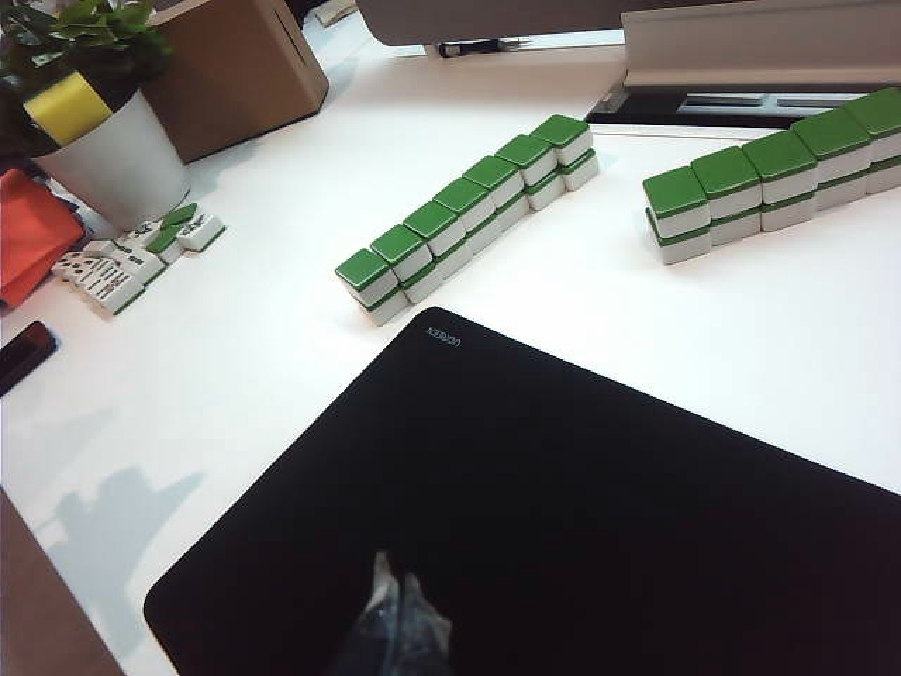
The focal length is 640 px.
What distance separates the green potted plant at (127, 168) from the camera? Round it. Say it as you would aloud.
seventy-eight centimetres
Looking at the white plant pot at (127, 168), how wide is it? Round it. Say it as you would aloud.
thirteen centimetres
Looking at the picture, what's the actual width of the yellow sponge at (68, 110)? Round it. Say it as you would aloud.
seven centimetres
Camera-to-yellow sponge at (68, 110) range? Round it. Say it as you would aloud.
seventy-three centimetres
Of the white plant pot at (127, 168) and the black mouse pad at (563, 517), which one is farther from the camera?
the white plant pot
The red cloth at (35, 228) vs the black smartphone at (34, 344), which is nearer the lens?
the black smartphone
